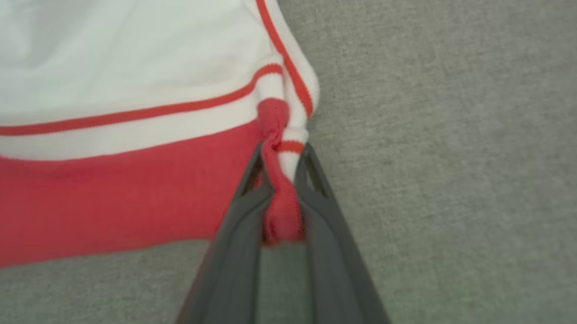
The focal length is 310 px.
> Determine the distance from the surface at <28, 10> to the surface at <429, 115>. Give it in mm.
187 mm.
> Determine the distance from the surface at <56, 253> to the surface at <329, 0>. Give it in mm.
142 mm.
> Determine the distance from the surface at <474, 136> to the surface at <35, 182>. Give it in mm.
162 mm.
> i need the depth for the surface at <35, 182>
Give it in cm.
11.8 cm.
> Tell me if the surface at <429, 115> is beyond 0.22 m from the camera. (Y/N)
N.
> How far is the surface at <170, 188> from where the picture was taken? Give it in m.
0.112 m.
